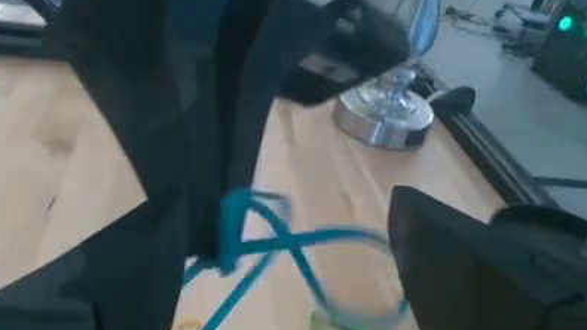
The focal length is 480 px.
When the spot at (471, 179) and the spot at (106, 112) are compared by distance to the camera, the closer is the spot at (106, 112).
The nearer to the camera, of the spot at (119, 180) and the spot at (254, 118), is the spot at (254, 118).
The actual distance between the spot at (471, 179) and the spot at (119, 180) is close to 16 inches.
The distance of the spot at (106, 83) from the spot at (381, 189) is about 17 inches.
